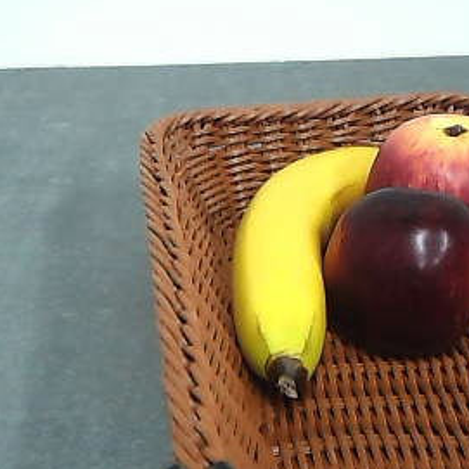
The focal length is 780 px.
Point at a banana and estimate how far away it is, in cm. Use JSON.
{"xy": [296, 206], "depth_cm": 35.7}
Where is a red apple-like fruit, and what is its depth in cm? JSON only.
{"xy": [404, 267], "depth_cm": 29.9}
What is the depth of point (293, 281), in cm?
31.1
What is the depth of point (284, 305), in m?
0.300
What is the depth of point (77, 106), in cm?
63.6
